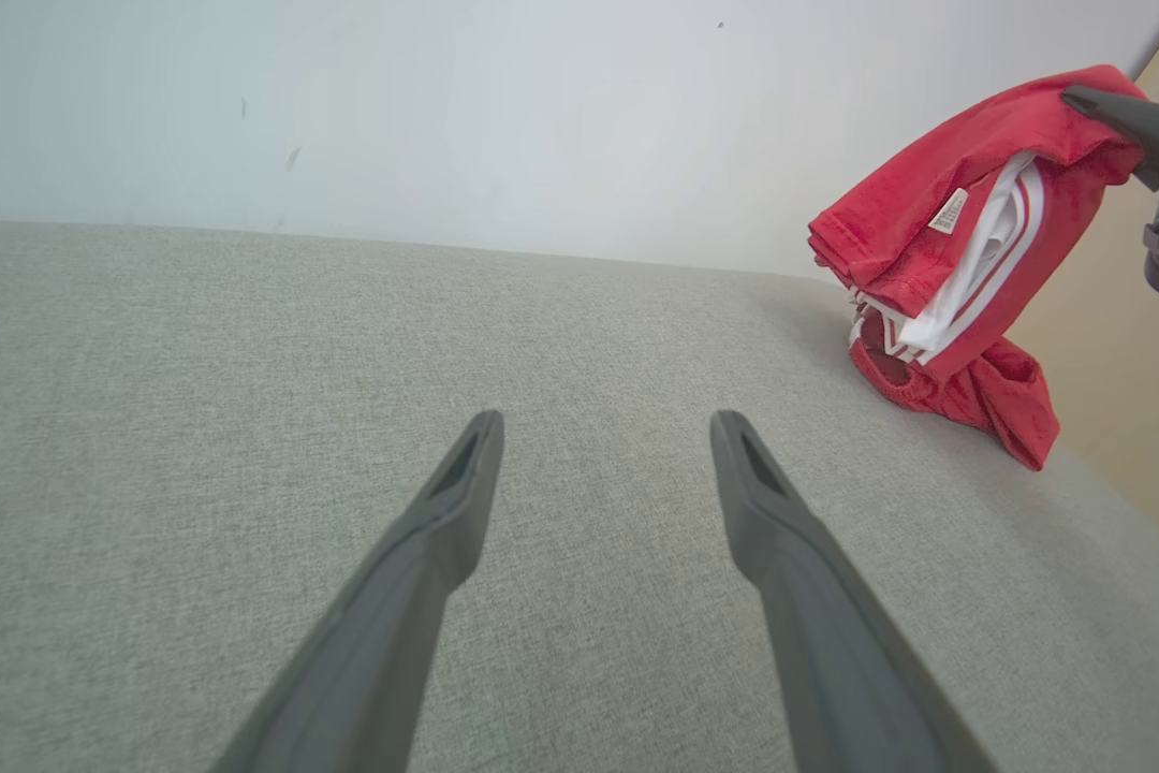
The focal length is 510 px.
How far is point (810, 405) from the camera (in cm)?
33.3
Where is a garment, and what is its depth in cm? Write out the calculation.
Position in the image: (942, 239)
Edge pixels: (910, 408), (1006, 91)
Size in pixels = sqrt((1006 - 910)**2 + (408 - 91)**2) = 331 px
Physical size ~ 20.8 cm
Distance from the camera = focal length * physical size / size in pixels = 510 * 20.8 / 331 = 32.0 cm
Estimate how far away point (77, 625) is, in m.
0.131
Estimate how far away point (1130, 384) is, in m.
0.866
